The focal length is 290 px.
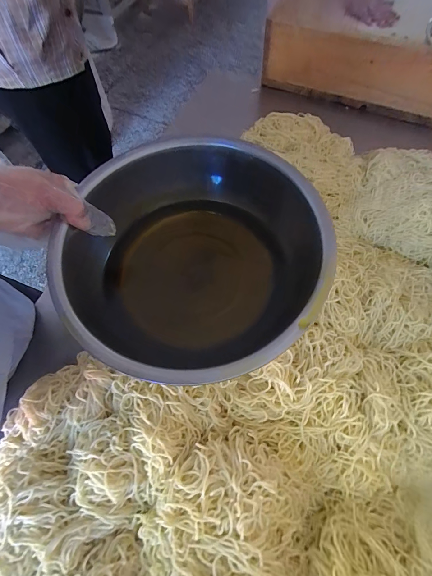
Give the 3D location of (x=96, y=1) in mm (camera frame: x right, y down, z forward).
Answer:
(-815, -1950, 2004)

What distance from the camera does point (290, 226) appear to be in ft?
1.259

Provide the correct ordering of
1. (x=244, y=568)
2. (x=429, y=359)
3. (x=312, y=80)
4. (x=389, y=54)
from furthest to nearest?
(x=312, y=80), (x=389, y=54), (x=429, y=359), (x=244, y=568)

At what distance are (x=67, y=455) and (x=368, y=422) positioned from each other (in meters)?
0.400

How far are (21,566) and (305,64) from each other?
1034 millimetres

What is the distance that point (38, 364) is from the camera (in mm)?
543

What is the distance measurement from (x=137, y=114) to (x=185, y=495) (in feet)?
7.223

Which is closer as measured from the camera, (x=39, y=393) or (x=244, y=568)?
(x=244, y=568)

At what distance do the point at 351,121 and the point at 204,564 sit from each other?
959mm

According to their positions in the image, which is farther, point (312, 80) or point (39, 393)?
point (312, 80)

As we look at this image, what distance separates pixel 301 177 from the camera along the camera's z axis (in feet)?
1.109

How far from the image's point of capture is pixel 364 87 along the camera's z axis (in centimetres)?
71.0

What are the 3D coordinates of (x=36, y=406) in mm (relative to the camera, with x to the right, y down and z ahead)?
(-252, 167, 413)

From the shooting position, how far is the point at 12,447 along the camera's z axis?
42.0 cm

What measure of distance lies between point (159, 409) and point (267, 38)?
778 millimetres

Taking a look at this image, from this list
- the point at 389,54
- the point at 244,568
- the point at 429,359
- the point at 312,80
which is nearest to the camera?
the point at 244,568

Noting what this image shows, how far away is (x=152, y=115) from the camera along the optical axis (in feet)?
6.435

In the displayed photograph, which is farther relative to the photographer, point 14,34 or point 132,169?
point 14,34

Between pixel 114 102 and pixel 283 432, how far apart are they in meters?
2.287

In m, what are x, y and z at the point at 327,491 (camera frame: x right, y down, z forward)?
(0.154, 0.281, 0.407)

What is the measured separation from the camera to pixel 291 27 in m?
0.647

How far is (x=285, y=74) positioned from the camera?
29.76 inches

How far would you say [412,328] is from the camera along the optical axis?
1.471 feet
